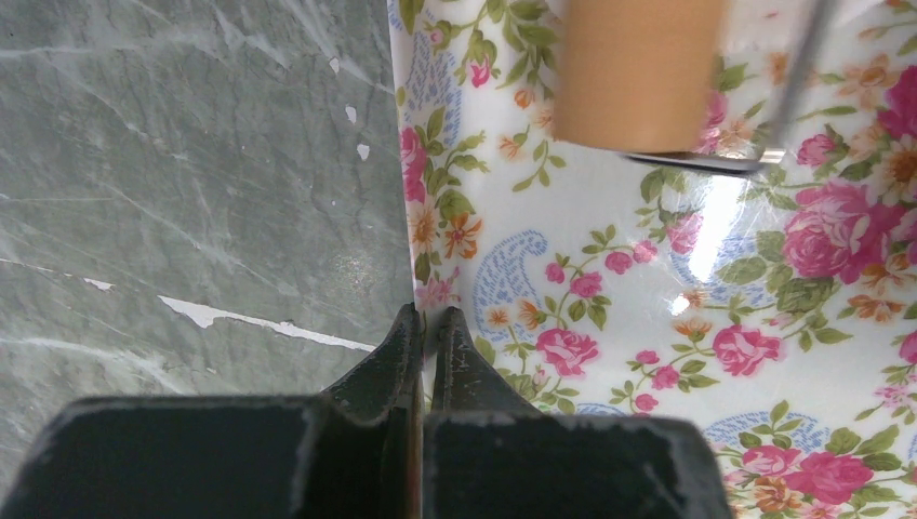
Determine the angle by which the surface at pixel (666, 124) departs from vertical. about 77 degrees
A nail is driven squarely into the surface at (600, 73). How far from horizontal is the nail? about 56 degrees
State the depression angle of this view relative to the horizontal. about 64 degrees
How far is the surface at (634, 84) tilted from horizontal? about 12 degrees
